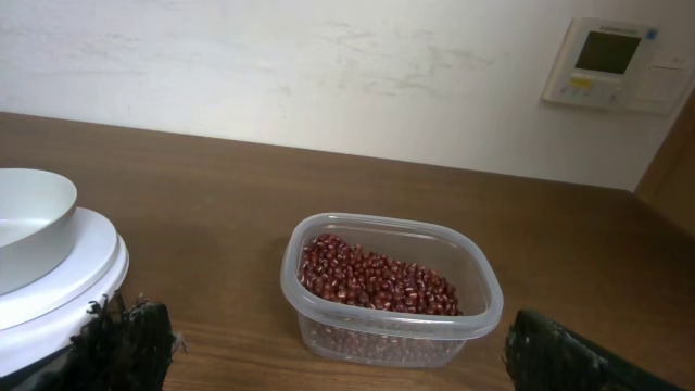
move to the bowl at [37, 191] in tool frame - left: 26.0 cm; down: 4.9 cm; forward: 19.5 cm
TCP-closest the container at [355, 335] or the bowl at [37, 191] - the container
